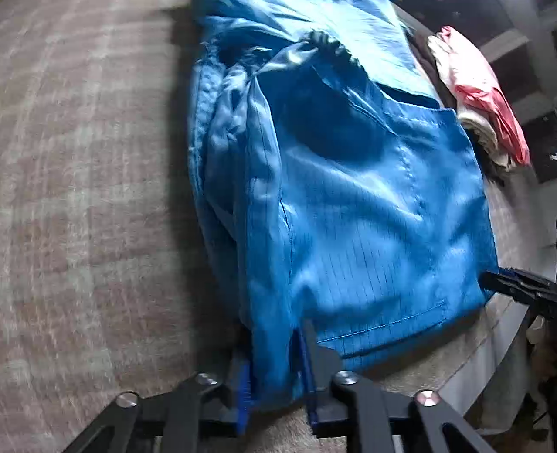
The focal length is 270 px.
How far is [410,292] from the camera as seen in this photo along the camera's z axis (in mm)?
150

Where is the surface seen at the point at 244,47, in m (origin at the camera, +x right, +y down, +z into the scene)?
(-0.022, -0.119, 0.147)

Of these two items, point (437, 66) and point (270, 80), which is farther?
point (437, 66)

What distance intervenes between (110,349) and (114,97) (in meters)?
0.147

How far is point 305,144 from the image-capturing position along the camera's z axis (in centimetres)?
14.8

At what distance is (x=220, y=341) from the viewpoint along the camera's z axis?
126 millimetres

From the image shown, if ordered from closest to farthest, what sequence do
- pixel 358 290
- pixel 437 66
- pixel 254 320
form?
pixel 254 320
pixel 358 290
pixel 437 66

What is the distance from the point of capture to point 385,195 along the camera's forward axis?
0.508 feet

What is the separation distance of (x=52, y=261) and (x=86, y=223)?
28mm

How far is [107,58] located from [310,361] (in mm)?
222

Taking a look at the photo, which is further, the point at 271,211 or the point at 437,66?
the point at 437,66

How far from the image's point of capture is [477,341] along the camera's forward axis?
209mm

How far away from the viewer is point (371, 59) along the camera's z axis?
0.743 feet

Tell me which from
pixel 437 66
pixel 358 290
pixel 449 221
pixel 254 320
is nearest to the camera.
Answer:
pixel 254 320

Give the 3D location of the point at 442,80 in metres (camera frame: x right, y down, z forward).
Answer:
(0.259, -0.244, 0.324)

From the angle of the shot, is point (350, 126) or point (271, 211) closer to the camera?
point (271, 211)

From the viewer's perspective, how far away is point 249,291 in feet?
0.323

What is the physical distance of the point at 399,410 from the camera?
0.059 meters

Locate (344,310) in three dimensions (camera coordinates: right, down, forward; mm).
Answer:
(33, 41, 126)

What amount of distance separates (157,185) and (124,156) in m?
0.028

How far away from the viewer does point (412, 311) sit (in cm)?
14.9

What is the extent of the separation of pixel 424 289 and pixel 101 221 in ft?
0.652

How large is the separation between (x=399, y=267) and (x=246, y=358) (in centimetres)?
10.6
